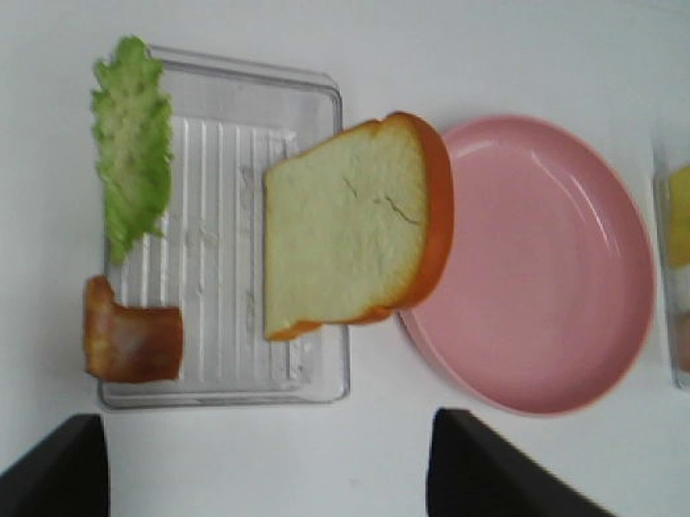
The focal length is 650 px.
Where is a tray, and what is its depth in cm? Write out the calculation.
Location: (244, 117)
Edges: (223, 58), (223, 404)
Apparent span = 404 - 58 = 346 px
True span: about 21.9 cm
Depth = focal length * true span / apparent span = 650 * 21.9 / 346 = 41.1 cm
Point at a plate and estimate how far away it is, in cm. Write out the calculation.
Location: (536, 319)
Edges: (503, 407), (571, 136)
Apparent span = sqrt((571 - 503)^2 + (407 - 136)^2) = 279 px
True span: about 20.0 cm
Depth = focal length * true span / apparent span = 650 * 20.0 / 279 = 46.6 cm
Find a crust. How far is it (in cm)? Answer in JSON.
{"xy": [419, 286], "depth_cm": 28.6}
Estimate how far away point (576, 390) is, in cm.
44.2
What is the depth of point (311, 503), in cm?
38.4
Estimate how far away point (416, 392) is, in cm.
42.1
